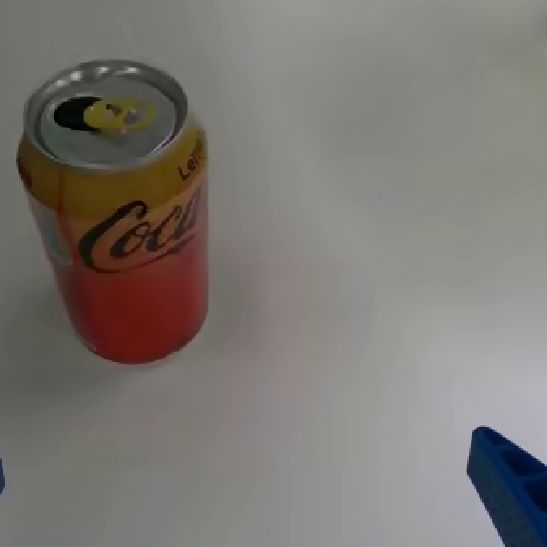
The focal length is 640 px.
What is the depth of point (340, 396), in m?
0.285
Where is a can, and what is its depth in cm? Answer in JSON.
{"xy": [116, 180], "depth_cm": 19.6}
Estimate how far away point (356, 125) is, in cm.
39.8
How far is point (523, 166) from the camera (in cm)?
38.4
